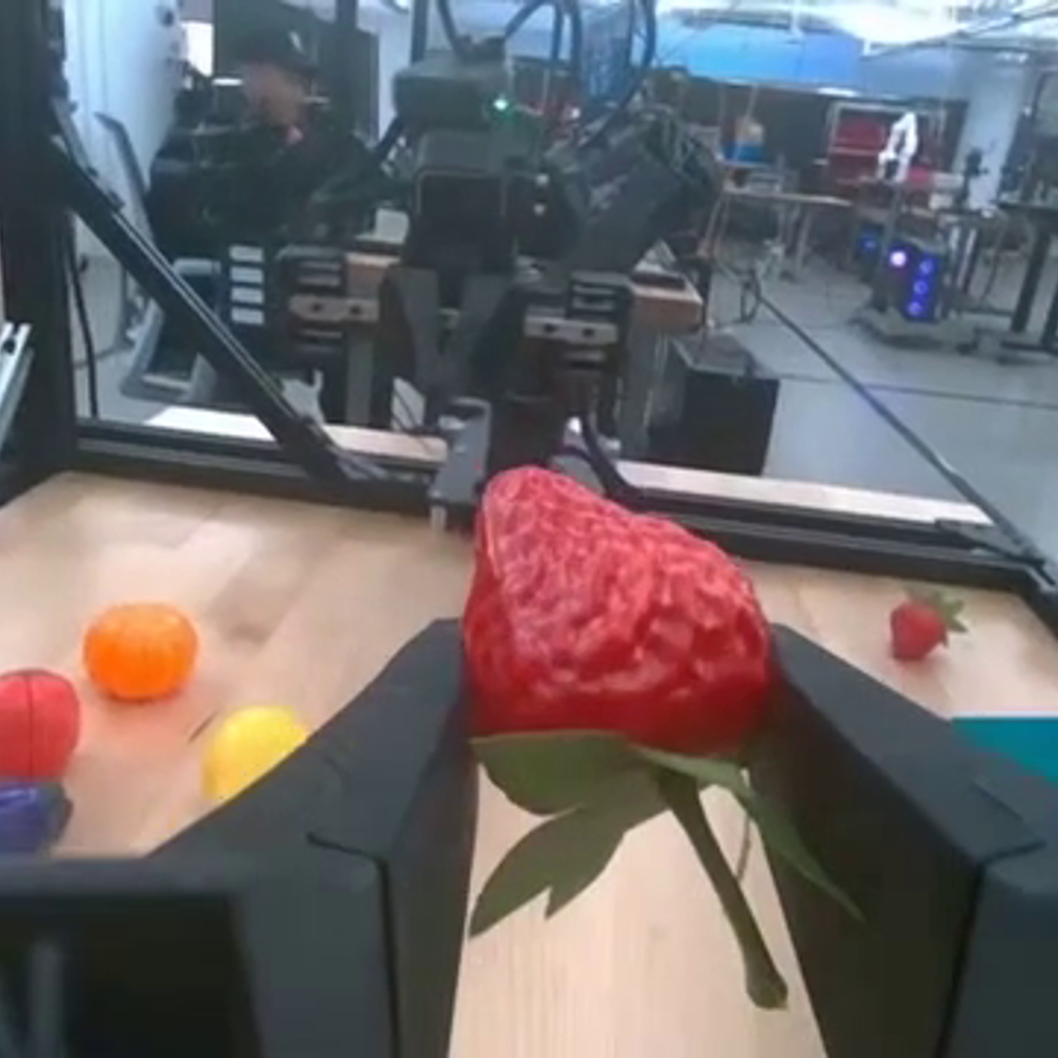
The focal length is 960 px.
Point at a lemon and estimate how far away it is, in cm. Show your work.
Pixel: (260, 733)
Edge pixels: (203, 777), (290, 712)
Apparent span = sqrt((290 - 203)^2 + (777 - 712)^2) = 109 px
Real span: about 4.2 cm
Depth = focal length * real span / apparent span = 960 * 4.2 / 109 = 37.0 cm
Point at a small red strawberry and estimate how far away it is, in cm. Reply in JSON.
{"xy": [927, 615], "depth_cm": 57.1}
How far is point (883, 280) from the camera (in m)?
4.515
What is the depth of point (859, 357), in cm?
457.2
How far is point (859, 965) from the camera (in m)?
0.075
